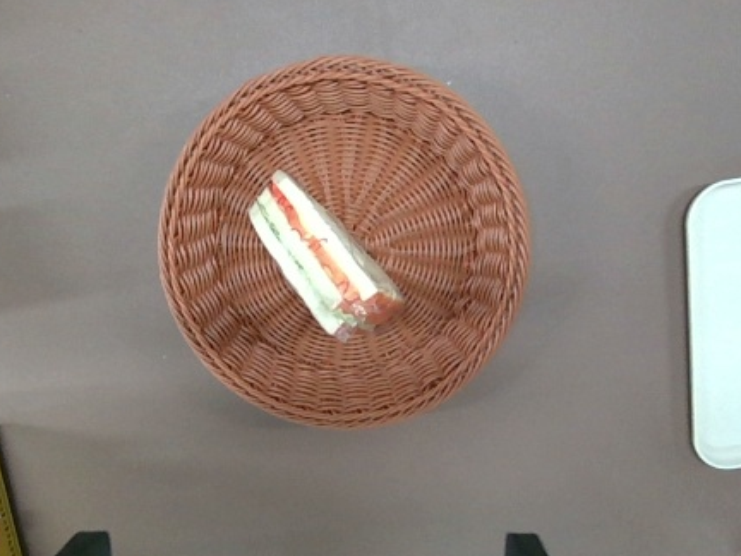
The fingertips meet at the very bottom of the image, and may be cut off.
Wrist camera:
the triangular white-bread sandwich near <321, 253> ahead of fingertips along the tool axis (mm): 331
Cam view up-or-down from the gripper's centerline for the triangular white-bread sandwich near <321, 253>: up
